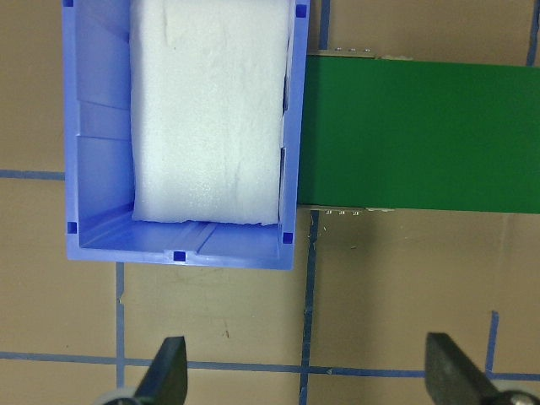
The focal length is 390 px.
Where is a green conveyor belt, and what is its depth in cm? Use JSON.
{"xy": [430, 135], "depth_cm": 39.8}
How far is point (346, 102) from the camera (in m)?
0.39
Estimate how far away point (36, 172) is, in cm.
47.5
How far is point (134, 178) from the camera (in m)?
0.45
